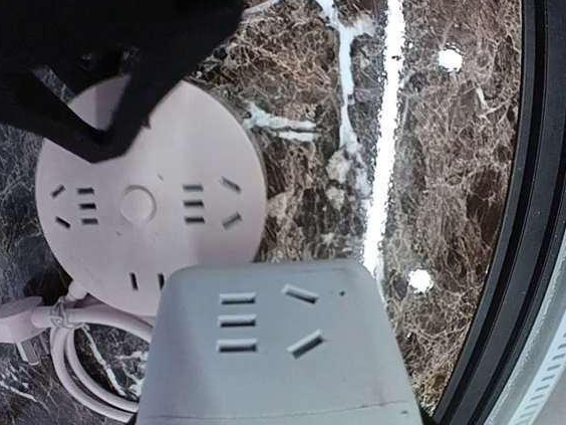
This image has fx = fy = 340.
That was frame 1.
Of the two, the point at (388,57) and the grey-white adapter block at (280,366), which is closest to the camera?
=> The grey-white adapter block at (280,366).
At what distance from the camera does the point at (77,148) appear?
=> Approximately 9.7 cm.
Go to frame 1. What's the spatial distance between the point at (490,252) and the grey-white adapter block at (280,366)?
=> Approximately 16.0 cm.
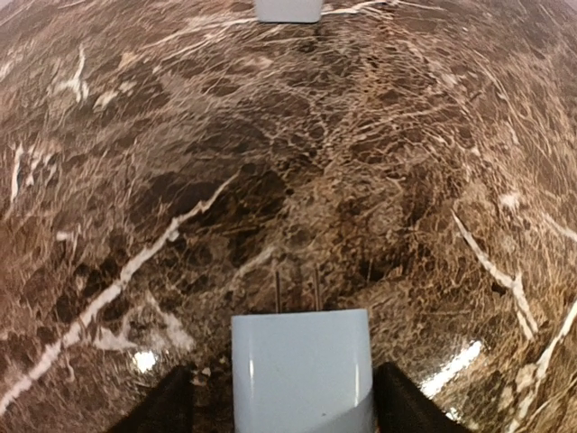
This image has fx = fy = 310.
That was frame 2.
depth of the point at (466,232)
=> Approximately 12.0 cm.
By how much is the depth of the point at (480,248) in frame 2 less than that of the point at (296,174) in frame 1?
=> 3.8 cm.
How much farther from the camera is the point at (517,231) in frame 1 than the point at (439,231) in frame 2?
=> 4.8 cm.
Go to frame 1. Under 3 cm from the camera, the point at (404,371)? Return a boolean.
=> False
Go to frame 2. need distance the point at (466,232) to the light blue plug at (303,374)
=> Approximately 9.4 cm.
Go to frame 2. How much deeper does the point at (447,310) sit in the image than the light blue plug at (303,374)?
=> Approximately 3.1 cm.
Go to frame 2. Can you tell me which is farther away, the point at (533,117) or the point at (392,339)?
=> The point at (533,117).
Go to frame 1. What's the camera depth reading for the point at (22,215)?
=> Approximately 15.2 cm.
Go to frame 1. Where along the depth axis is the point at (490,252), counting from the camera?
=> Approximately 17.0 cm.
